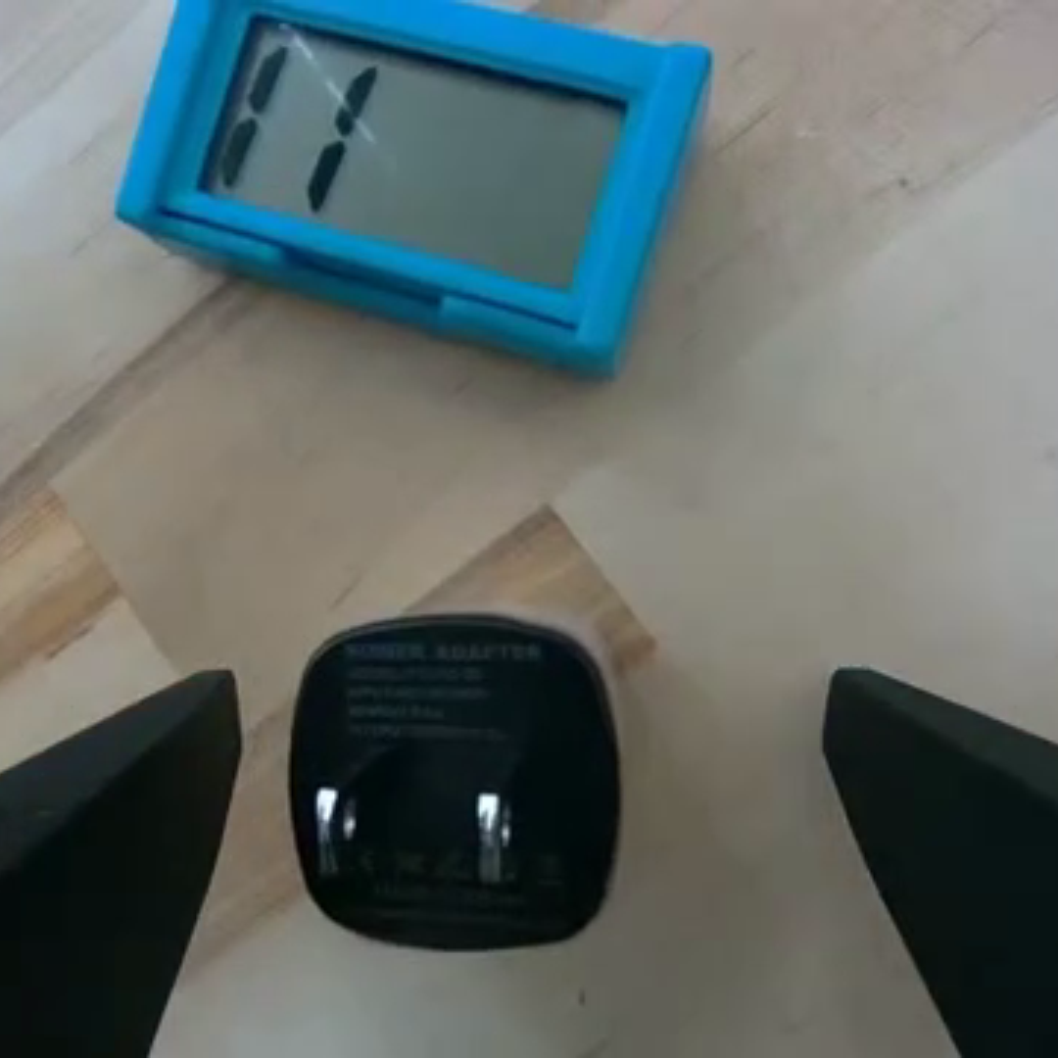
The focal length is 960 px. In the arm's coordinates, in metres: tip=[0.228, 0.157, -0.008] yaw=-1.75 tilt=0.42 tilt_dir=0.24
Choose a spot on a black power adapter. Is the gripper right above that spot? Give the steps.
Black power adapter: at (459, 777)
Where the gripper would land: (540, 704)
Gap right in the image ≈ -0.005 m
Gap up in the image ≈ -0.002 m
Image right, in the arm's axes = (cos(yaw), sin(yaw)) = (cos(-1.75), sin(-1.75)) = (-0.178, -0.984)
Image up, in the arm's axes = (-sin(yaw), cos(yaw)) = (0.984, -0.178)
Move = gap right · image right + gap up · image up = -0.005 · (-0.178, -0.984) + (-0.002) · (0.984, -0.178) = (-0.001, 0.005) m
Target = tip + move = (0.228, 0.157) + (-0.001, 0.005) = (0.227, 0.162) m
Length of the move = √((-0.001)² + 0.005²) = 0.005 m
Lined up (within 0.02 m)? 0.005 < 0.02, so yes
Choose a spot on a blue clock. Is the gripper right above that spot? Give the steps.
Blue clock: at (418, 148)
Where the gripper would land: (540, 704)
Gap right in the image ≈ -0.012 m
Gap up in the image ≈ 0.062 m
Image right, in the arm's axes = (cos(yaw), sin(yaw)) = (cos(-1.75), sin(-1.75)) = (-0.178, -0.984)
Image up, in the arm's axes = (-sin(yaw), cos(yaw)) = (0.984, -0.178)
Move = gap right · image right + gap up · image up = -0.012 · (-0.178, -0.984) + 0.062 · (0.984, -0.178) = (0.063, 0.001) m
Target = tip + move = (0.228, 0.157) + (0.063, 0.001) = (0.291, 0.158) m
Length of the move = √(0.063² + 0.001²) = 0.063 m
Lined up (within 0.02 m)? 0.063 ≥ 0.02, so no
